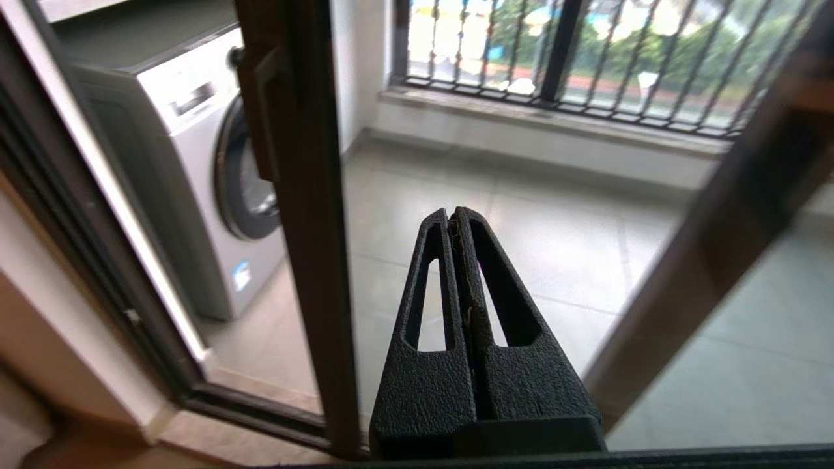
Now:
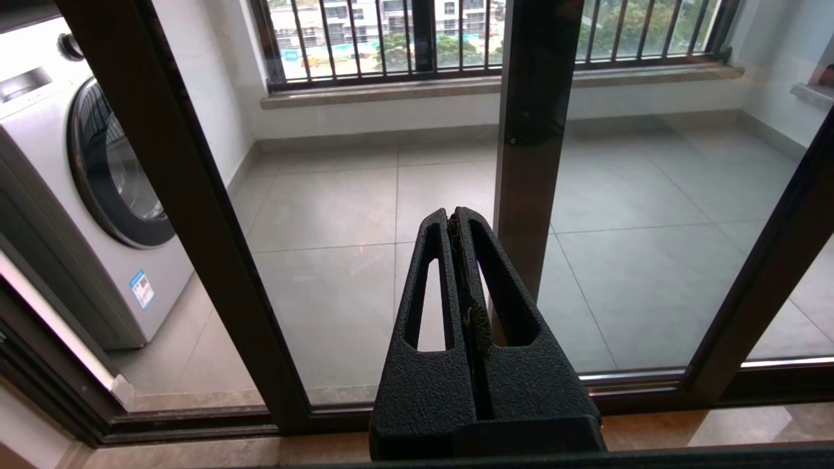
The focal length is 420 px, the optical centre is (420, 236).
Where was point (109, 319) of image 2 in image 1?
[209, 291]
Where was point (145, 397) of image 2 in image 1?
[224, 371]
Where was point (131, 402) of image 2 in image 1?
[212, 373]
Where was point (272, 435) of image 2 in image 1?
[323, 451]
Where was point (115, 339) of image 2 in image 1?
[208, 307]
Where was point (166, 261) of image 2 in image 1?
[264, 252]
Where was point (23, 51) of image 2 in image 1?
[200, 66]
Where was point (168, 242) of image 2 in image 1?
[269, 236]
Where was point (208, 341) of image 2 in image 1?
[285, 334]
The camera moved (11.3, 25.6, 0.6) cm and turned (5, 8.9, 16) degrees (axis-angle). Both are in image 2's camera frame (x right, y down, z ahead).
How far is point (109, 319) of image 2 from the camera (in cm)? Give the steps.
Match in image 1: (209, 291)
Lens distortion: small
Corrected for the turn = (209, 291) rotated by (-5, -8.9, -16) degrees = (147, 409)
Disparity in y = 409 - 319 = 90 px
Pixels from centre = 409 - 236 = 173 px
Depth = (focal length * move down - pixels from centre * move ahead) / disparity = (420 * 25.6 - 173 * 0.6) / 90 = (10752 - 103.8) / 90 = 10648.2 / 90 = 118.3 cm
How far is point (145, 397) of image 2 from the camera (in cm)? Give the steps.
Match in image 1: (224, 371)
Lens distortion: small
Corrected for the turn = (224, 371) rotated by (-5, -8.9, -16) degrees = (186, 492)
Disparity in y = 492 - 397 = 95 px
Pixels from centre = 492 - 236 = 256 px
Depth = (focal length * move down - pixels from centre * move ahead) / disparity = (420 * 25.6 - 256 * 0.6) / 95 = (10752 - 153.6) / 95 = 10598.4 / 95 = 111.6 cm
